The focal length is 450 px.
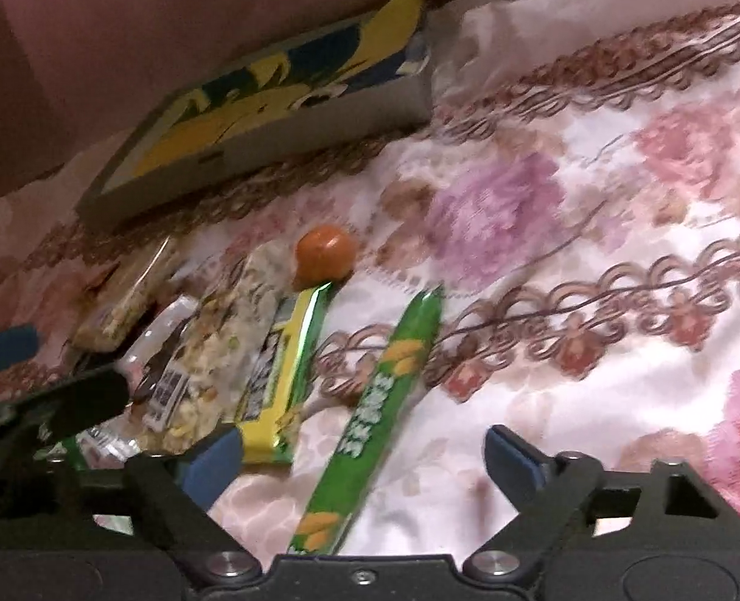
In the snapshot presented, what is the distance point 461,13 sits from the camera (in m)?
0.395

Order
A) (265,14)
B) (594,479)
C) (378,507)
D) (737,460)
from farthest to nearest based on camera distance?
(265,14), (378,507), (737,460), (594,479)

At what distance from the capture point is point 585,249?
0.197 metres

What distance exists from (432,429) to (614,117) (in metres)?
0.220

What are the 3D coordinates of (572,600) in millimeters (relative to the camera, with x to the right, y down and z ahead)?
(24, 35, 41)

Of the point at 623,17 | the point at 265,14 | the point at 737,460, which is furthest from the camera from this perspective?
the point at 265,14

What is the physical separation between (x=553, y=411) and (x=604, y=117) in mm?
194

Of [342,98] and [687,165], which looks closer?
[687,165]

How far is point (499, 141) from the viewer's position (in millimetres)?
263

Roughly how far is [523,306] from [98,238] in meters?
0.441

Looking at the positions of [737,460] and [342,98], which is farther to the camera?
[342,98]

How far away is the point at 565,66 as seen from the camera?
0.874 feet

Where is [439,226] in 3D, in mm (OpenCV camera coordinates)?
(37, -39, 238)

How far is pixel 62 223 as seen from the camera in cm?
45.5

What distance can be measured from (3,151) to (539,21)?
1.015 m

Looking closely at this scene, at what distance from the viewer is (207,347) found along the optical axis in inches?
8.08

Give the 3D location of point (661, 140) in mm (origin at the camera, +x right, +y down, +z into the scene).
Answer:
(173, -98, 220)

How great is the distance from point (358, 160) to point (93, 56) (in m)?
0.621

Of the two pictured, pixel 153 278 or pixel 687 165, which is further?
pixel 153 278

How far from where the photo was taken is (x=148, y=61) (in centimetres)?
61.4

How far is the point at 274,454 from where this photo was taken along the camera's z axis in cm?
19.2

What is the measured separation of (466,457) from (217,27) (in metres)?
0.678

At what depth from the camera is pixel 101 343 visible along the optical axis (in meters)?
0.261
